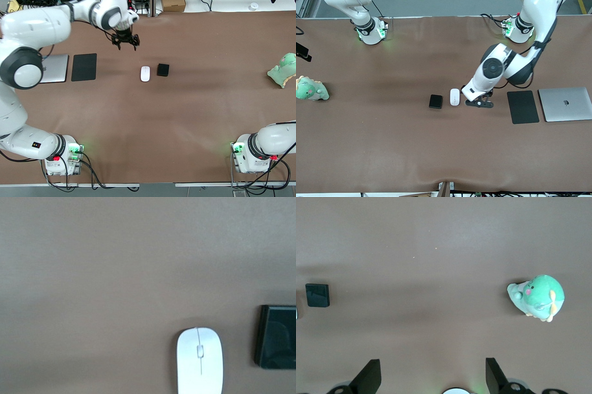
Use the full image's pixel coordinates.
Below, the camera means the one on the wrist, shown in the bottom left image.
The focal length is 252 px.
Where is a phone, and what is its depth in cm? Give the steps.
Position in the image: (287, 336)
Endpoints: (285, 369), (291, 305)
Apparent size = sqrt((291 - 285)**2 + (369 - 305)**2) = 64 px
True size ~ 8.4 cm
Distance = focal length * true size / apparent size = 252 * 8.4 / 64 = 33.1 cm
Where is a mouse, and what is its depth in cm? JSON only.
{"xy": [200, 367], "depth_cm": 31.0}
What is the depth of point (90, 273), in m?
0.30
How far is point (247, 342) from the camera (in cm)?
33.0
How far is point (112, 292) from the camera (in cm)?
30.7
